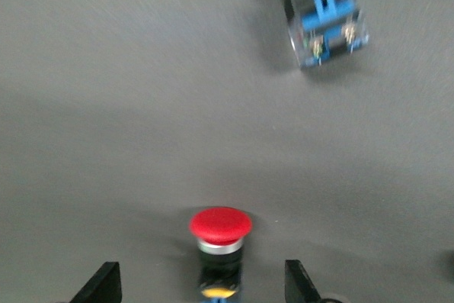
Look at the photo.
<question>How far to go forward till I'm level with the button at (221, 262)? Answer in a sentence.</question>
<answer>The along-axis distance from the fingertips to the button at (221, 262) works out to 2.8 cm.</answer>
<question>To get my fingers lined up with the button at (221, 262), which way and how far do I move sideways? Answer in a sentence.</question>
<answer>To line the gripper up with the button at (221, 262), it needs to move 0.9 cm to the right.</answer>
